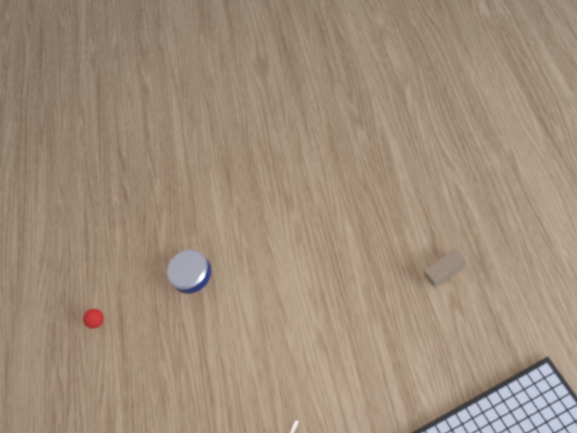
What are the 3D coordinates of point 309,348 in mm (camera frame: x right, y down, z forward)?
(37, 238, 1101)

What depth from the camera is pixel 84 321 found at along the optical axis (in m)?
1.198

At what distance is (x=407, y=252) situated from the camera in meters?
1.143

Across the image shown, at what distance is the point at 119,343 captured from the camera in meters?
1.196

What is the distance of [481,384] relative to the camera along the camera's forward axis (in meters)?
1.002

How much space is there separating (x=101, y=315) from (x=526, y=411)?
2.605ft

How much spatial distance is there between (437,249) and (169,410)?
57.4cm

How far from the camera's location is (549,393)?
37.59 inches

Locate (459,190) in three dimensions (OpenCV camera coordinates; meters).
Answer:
(0.334, -0.051, 1.179)

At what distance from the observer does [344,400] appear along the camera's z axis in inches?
41.04

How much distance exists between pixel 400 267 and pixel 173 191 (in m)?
0.526

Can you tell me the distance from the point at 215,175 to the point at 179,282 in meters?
0.267

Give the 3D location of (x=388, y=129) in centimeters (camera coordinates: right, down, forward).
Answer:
(21.3, -18.4, 128.6)

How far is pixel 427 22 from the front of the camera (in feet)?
4.596

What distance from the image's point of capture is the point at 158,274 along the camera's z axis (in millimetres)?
1250

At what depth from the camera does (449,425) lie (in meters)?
0.970
